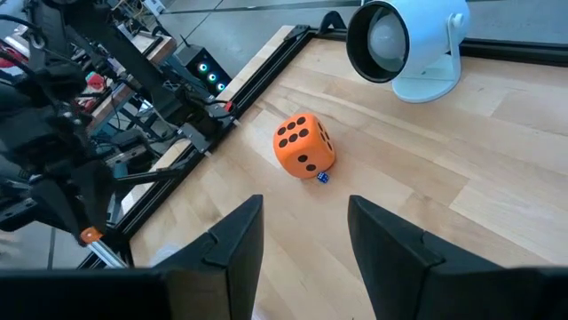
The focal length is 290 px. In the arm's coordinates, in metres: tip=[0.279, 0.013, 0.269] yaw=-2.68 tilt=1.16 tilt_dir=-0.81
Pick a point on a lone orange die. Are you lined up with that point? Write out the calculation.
Lone orange die: at (304, 145)
Spot straight below the gripper: below the picture
Gap right in the picture: about -0.110 m
Gap up in the picture: about 0.249 m
Picture right, in the arm's axes = (cos(yaw), sin(yaw)) = (cos(-2.68), sin(-2.68)) = (-0.895, -0.445)
Picture up, in the arm's axes = (-sin(yaw), cos(yaw)) = (0.445, -0.895)
Move = gap right * picture right + gap up * picture up = -0.110 * (-0.895, -0.445) + 0.249 * (0.445, -0.895) = (0.209, -0.174) m
Target = tip + move = (0.279, 0.013) + (0.209, -0.174) = (0.488, -0.161) m
Length of the move = sqrt(0.209^2 + (-0.174)^2) = 0.272 m
Lined up (within 0.02 m)? 0.272 >= 0.02, so no
